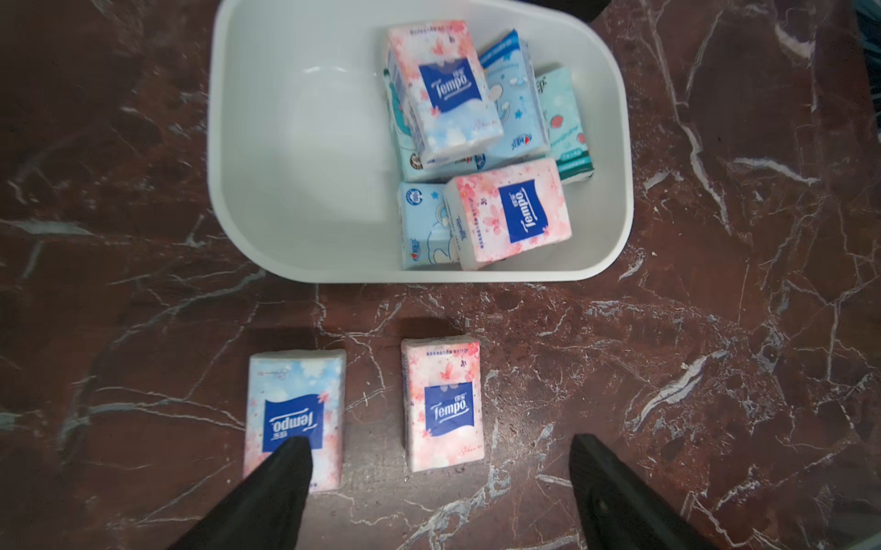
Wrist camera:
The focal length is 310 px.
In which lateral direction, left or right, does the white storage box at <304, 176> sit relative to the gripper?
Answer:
left
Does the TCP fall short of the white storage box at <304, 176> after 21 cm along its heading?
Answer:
no
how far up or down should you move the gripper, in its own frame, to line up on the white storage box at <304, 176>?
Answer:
up 4.7 cm
